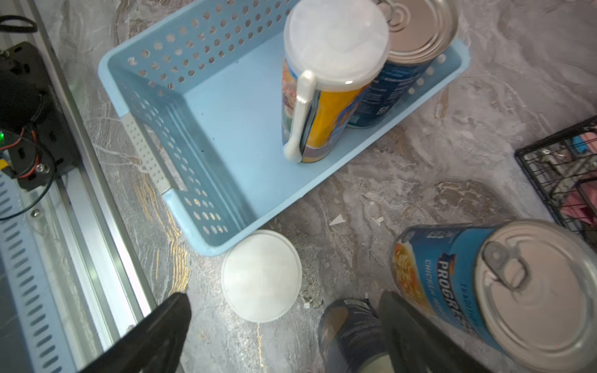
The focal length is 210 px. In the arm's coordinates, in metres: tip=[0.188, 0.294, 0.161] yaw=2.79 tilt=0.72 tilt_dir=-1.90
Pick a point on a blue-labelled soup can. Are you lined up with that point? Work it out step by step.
Blue-labelled soup can: pixel (421, 21)
Spot straight below the gripper: (290, 278)
Error right in the image ≈ 0.106 m
Error up in the image ≈ 0.189 m
Image right, in the arm's axes = (cos(yaw), sin(yaw)) = (cos(2.79), sin(2.79)) = (-0.939, 0.344)
Image up, in the arm's axes = (-sin(yaw), cos(yaw)) = (-0.344, -0.939)
Move = error right × image right + error up × image up = 0.106 × (-0.939, 0.344) + 0.189 × (-0.344, -0.939) = (-0.165, -0.141) m
New position = tip + move = (0.188, 0.294) + (-0.165, -0.141) = (0.023, 0.153) m
Distance to move = √((-0.165)² + (-0.141)²) = 0.217 m
Lined up (within 0.02 m)? 0.217 ≥ 0.02, so no
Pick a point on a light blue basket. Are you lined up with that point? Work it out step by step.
Light blue basket: pixel (193, 75)
Spot straight below the gripper: (290, 278)
Error right in the image ≈ -0.125 m
Error up in the image ≈ 0.215 m
Image right, in the arm's axes = (cos(yaw), sin(yaw)) = (cos(2.79), sin(2.79)) = (-0.939, 0.344)
Image up, in the arm's axes = (-sin(yaw), cos(yaw)) = (-0.344, -0.939)
Move = error right × image right + error up × image up = -0.125 × (-0.939, 0.344) + 0.215 × (-0.344, -0.939) = (0.043, -0.245) m
New position = tip + move = (0.188, 0.294) + (0.043, -0.245) = (0.231, 0.049) m
Distance to move = √(0.043² + (-0.245)²) = 0.249 m
Lined up (within 0.02 m)? 0.249 ≥ 0.02, so no
